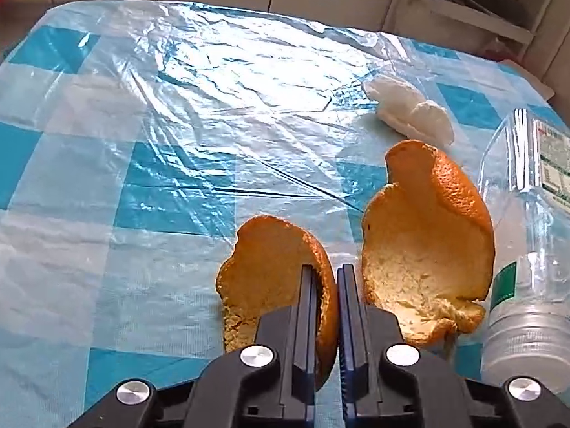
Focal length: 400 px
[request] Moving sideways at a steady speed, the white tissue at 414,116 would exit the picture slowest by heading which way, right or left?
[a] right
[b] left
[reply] [b] left
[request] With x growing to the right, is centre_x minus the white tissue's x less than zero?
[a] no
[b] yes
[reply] [b] yes
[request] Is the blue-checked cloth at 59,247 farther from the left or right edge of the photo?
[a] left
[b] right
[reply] [b] right
